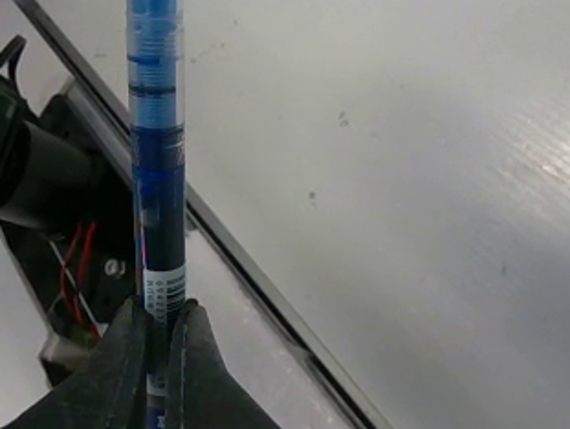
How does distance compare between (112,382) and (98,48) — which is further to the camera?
(98,48)

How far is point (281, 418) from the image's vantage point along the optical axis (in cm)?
32.5

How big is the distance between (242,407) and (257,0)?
37.0 centimetres

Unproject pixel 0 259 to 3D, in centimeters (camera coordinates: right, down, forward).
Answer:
(-21.7, 3.4, 52.8)

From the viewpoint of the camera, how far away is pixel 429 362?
29.4 cm

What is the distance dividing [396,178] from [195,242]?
12.1 centimetres

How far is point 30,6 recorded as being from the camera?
63.6 cm

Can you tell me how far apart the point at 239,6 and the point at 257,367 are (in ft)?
0.73

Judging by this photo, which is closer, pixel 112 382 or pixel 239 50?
pixel 112 382

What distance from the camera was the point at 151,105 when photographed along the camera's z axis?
0.401 feet

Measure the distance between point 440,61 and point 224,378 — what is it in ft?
0.86

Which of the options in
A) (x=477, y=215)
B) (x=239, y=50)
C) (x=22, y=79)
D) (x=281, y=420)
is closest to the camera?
(x=477, y=215)

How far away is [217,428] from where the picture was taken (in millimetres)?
83

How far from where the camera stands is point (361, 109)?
0.35m

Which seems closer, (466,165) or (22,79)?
(466,165)

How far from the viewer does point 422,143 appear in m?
0.33

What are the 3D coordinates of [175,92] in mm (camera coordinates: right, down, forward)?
(-19, -21, 124)

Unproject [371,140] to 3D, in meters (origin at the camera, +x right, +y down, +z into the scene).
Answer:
(0.039, -0.035, 0.346)

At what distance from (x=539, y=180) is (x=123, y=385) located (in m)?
0.23

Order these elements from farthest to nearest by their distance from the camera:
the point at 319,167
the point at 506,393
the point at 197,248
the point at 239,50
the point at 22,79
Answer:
the point at 22,79, the point at 239,50, the point at 197,248, the point at 319,167, the point at 506,393

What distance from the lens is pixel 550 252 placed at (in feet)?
0.92

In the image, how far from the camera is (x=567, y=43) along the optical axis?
0.30 meters

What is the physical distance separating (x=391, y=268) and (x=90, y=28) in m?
0.34
